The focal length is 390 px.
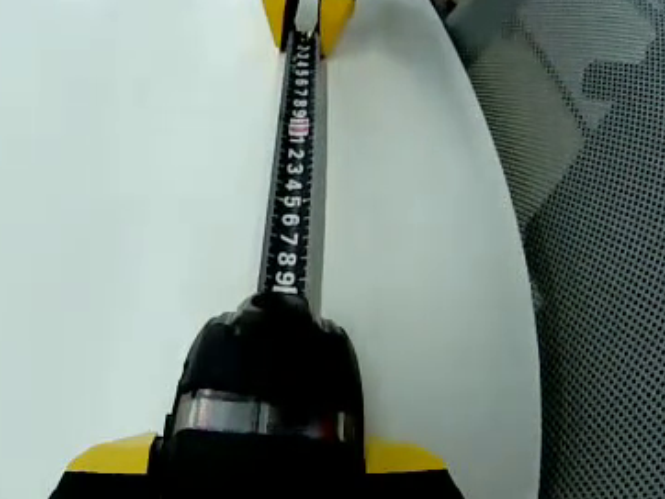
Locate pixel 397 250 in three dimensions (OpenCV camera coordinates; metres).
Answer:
(0.032, 0.000, 0.190)

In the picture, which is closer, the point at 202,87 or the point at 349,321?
the point at 349,321

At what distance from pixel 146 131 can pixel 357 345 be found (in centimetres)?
17.8

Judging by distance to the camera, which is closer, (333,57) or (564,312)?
(564,312)

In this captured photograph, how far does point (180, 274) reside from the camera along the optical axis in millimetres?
174

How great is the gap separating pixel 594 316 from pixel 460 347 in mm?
96

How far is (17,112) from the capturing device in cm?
22.1

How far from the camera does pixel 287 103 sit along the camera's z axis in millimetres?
227

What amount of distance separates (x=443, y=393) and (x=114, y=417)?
14.6 cm

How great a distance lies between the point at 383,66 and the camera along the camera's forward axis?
25.8cm

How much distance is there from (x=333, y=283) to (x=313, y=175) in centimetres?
6.0

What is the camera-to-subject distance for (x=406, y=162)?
21.7 centimetres

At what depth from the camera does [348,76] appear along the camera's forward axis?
25.0 centimetres

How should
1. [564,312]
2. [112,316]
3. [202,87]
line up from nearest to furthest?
[112,316], [564,312], [202,87]

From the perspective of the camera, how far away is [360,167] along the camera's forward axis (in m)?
0.212

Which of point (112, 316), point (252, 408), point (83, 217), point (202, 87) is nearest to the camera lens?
point (252, 408)

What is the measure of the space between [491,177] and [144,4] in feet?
1.150

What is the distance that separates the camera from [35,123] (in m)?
0.216

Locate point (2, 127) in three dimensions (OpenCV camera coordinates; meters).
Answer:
(-0.255, -0.099, 0.214)

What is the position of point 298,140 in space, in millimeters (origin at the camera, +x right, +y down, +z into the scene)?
(-18, -62, 213)

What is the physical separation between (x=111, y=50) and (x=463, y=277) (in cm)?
31.6

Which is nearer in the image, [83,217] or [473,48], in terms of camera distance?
[83,217]

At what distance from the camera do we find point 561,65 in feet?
0.764
